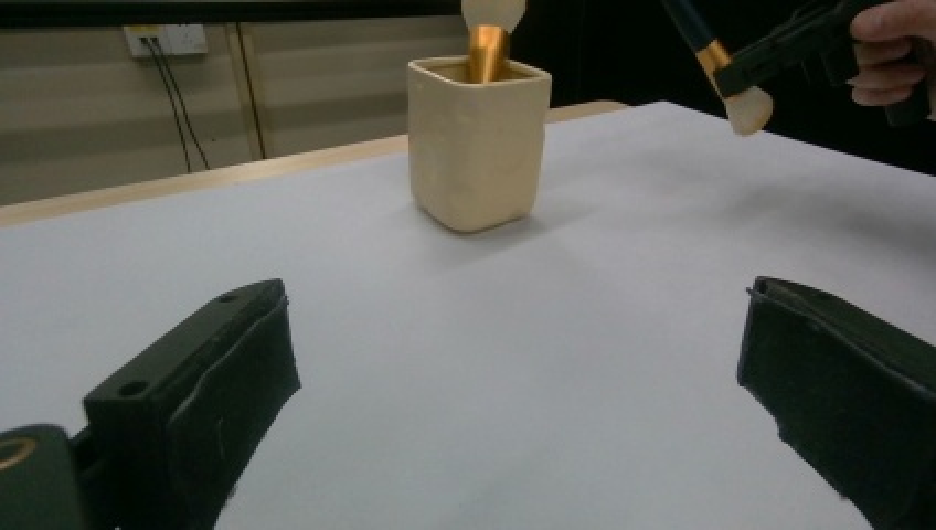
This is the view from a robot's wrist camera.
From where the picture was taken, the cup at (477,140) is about 31 centimetres away.
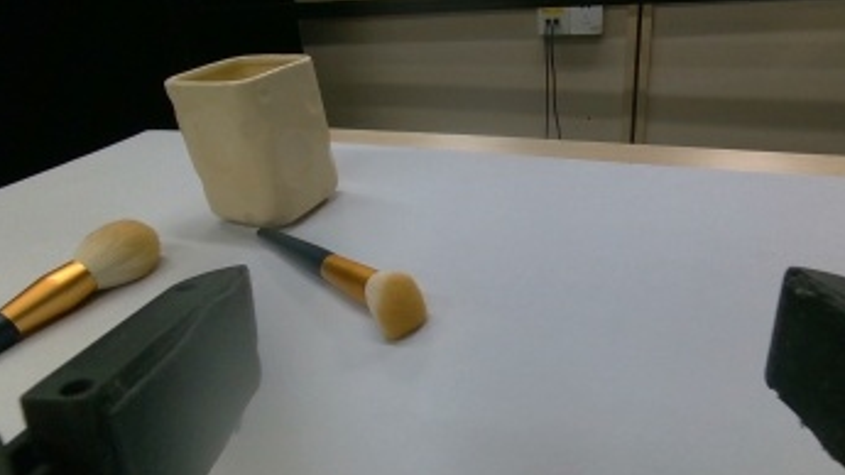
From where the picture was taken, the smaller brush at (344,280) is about 30 centimetres away.
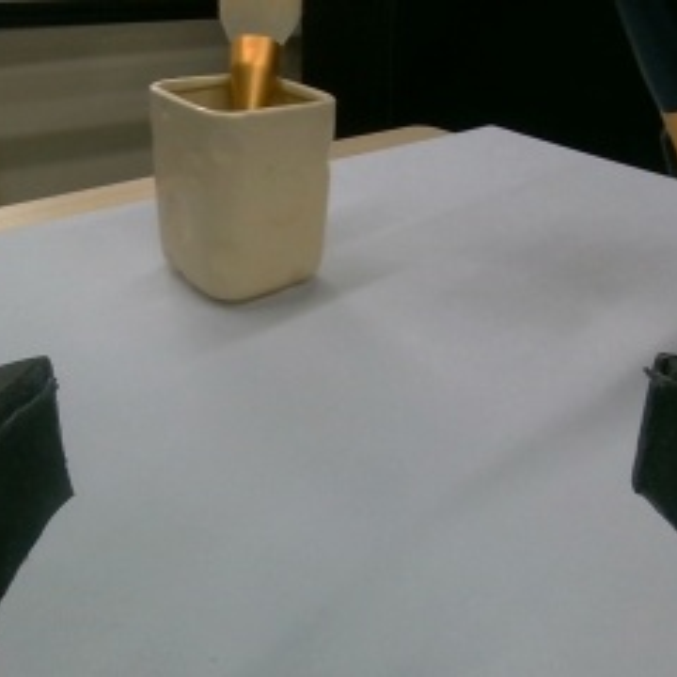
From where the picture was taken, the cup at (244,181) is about 31 centimetres away.
